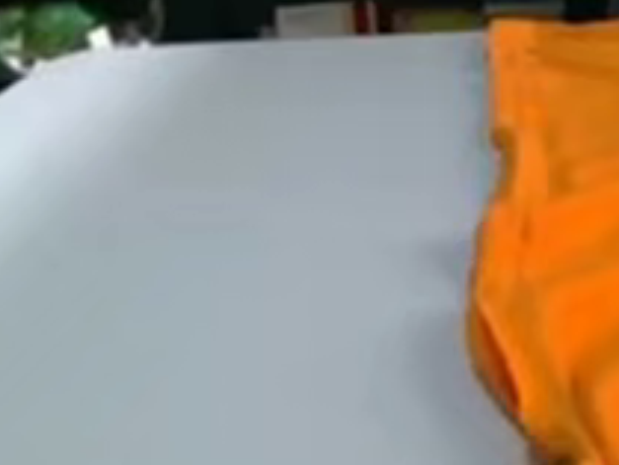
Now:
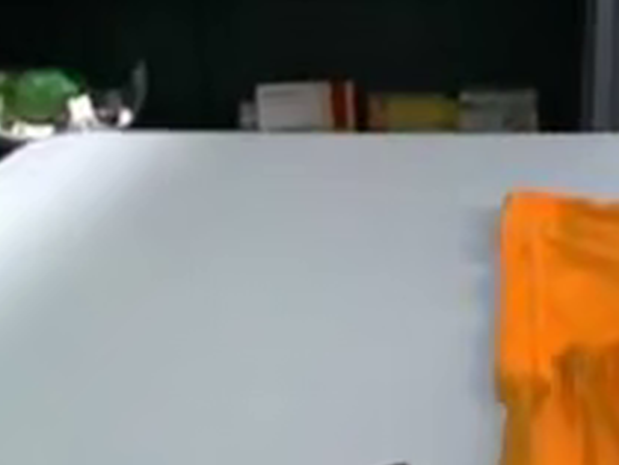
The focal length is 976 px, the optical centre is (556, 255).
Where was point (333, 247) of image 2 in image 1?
[372, 149]
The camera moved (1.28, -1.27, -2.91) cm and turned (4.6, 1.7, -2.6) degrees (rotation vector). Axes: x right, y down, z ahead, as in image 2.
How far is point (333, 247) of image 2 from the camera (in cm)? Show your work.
In image 1: (372, 149)
Lens distortion: small
Without the rotation = (372, 149) rotated by (-4.6, -1.7, 2.6) degrees = (346, 218)
Shift in y = 218 - 247 = -29 px
Pixels from centre = 218 - 255 = -37 px
Depth = (focal length * move down - pixels from centre * move ahead) / shift = (976 * (-1.27) - (-37) * (-2.91)) / (-29) = (-1239.52 - 107.67) / (-29) = -1347.19 / (-29) = 46.5 cm
